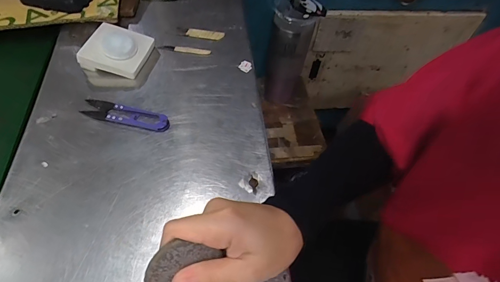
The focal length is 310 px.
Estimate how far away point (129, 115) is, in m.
0.38
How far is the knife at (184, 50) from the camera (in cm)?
46.6
